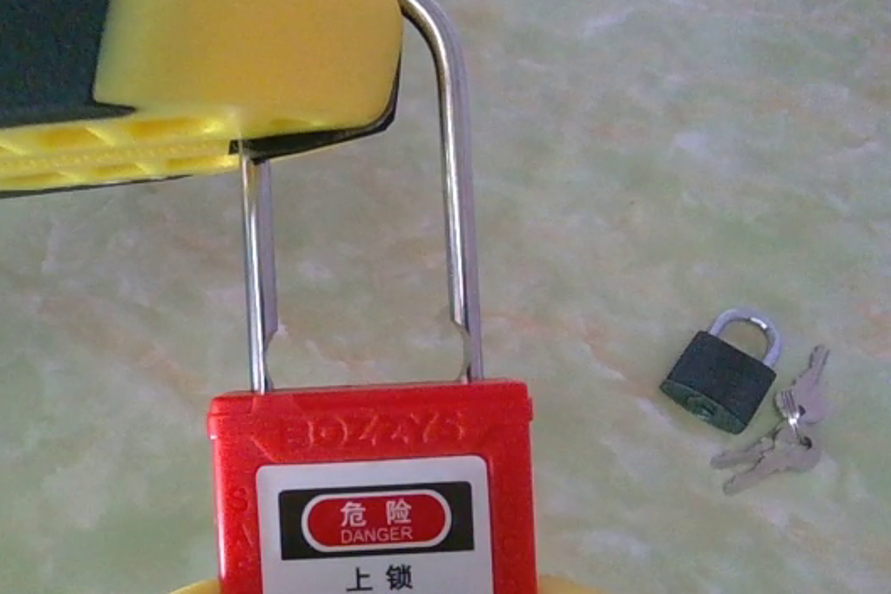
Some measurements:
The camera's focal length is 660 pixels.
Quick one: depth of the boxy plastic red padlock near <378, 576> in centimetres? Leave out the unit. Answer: 7
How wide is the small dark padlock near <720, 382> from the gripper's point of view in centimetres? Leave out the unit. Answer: 3
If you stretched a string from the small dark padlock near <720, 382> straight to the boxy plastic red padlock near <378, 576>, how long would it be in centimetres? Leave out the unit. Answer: 21
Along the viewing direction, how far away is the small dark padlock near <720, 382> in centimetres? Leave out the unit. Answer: 24
